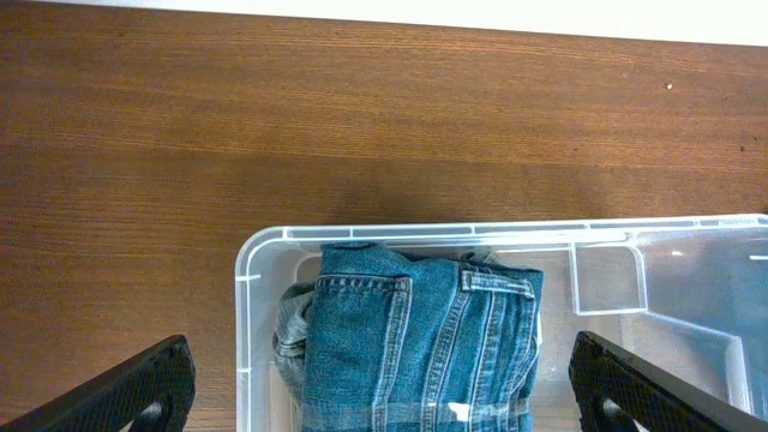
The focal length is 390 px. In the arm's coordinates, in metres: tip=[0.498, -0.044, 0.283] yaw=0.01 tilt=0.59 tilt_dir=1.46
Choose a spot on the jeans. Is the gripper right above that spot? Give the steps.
Jeans: pixel (406, 334)
Where the gripper would land: (364, 299)
Gap right in the image ≈ 0.030 m
Gap up in the image ≈ -0.025 m
Image right, in the arm's axes = (cos(yaw), sin(yaw)) = (cos(0.01), sin(0.01)) = (1.000, 0.010)
Image up, in the arm's axes = (-sin(yaw), cos(yaw)) = (-0.010, 1.000)
Move = gap right × image right + gap up × image up = 0.030 × (1.000, 0.010) + (-0.025) × (-0.010, 1.000) = (0.030, -0.025) m
Target = tip + move = (0.498, -0.044) + (0.030, -0.025) = (0.528, -0.069) m
Length of the move = √(0.030² + (-0.025)²) = 0.039 m
Lined up (within 0.02 m)? 0.039 ≥ 0.02, so no
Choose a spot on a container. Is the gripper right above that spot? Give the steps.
Container: pixel (657, 281)
Where the gripper would land: (364, 299)
Gap right in the image ≈ 0.313 m
Gap up in the image ≈ 0.007 m
Image right, in the arm's axes = (cos(yaw), sin(yaw)) = (cos(0.01), sin(0.01)) = (1.000, 0.010)
Image up, in the arm's axes = (-sin(yaw), cos(yaw)) = (-0.010, 1.000)
Move = gap right × image right + gap up × image up = 0.313 × (1.000, 0.010) + 0.007 × (-0.010, 1.000) = (0.313, 0.010) m
Target = tip + move = (0.498, -0.044) + (0.313, 0.010) = (0.811, -0.034) m
Length of the move = √(0.313² + 0.010²) = 0.313 m
Lined up (within 0.02 m)? 0.313 ≥ 0.02, so no
